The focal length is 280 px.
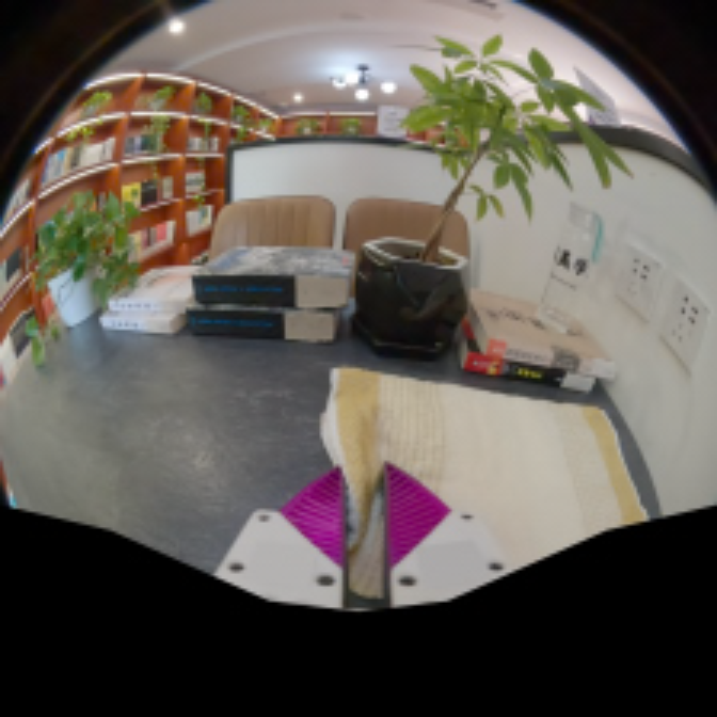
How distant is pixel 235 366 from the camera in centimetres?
29.9

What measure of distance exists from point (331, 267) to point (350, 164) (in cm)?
110.8

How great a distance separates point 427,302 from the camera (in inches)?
11.15

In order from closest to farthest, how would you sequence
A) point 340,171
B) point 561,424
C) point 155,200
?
point 561,424 < point 340,171 < point 155,200

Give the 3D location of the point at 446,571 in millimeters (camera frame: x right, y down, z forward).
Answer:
(28, 68, 66)

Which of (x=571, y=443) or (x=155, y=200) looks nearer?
(x=571, y=443)

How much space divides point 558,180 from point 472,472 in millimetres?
609

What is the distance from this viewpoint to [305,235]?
0.766 m

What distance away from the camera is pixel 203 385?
26.8 centimetres

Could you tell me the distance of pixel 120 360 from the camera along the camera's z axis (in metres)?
0.285

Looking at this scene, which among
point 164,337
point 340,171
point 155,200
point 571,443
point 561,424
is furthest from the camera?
point 155,200

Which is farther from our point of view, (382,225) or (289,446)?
(382,225)

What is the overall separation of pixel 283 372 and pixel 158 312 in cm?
23.8

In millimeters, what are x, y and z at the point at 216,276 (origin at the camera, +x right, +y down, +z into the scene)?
(-175, -99, 302)

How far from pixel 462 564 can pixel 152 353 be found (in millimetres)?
401

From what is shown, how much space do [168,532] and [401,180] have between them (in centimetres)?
142.5

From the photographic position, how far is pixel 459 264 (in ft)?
0.952

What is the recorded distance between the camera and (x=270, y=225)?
755mm

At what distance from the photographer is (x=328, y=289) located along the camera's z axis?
1.021ft

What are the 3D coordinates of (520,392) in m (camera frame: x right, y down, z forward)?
(0.191, 0.041, 0.292)

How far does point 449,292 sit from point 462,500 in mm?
204

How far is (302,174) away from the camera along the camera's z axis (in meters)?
1.127

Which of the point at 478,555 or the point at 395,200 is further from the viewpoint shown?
the point at 395,200
